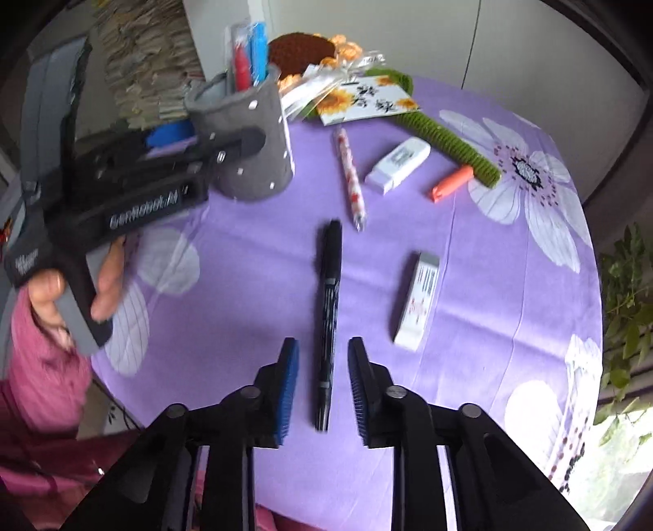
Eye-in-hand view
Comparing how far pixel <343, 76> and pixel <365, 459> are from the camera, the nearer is pixel <365, 459>.
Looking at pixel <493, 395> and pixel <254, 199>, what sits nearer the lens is pixel <493, 395>.
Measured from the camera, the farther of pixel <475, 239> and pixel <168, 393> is pixel <475, 239>.
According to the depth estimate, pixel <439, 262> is 6 inches from the camera.
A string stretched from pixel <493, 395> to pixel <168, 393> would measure 9 inches.
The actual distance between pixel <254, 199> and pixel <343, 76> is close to 7 inches.
